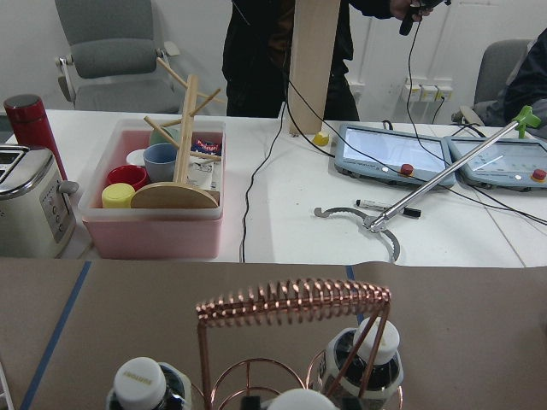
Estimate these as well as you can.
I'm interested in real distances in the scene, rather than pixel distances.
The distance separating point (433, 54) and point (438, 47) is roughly 4.3 cm.
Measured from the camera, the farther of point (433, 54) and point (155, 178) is point (433, 54).
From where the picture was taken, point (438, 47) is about 235.9 cm away.
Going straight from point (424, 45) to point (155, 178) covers 212.6 cm.
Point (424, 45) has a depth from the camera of 234.7 cm.
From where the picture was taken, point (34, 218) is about 63.3 cm away.
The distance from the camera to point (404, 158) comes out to 102.8 cm.
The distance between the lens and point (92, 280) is 57.7 cm.
